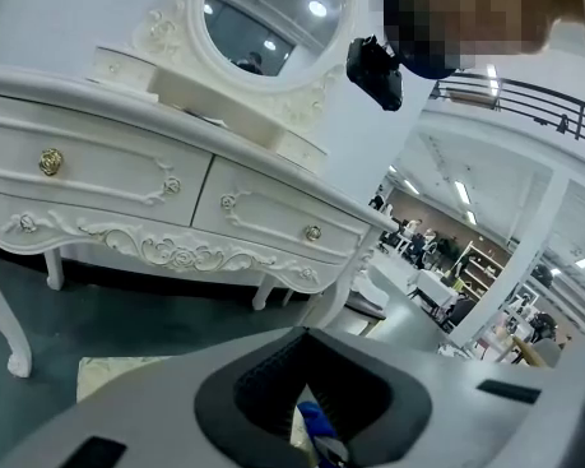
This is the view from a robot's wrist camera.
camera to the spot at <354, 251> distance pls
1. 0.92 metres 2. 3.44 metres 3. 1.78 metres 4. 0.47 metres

4

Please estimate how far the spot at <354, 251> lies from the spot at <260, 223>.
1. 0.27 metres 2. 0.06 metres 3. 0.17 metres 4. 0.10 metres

1

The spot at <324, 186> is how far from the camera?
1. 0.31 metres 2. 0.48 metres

1

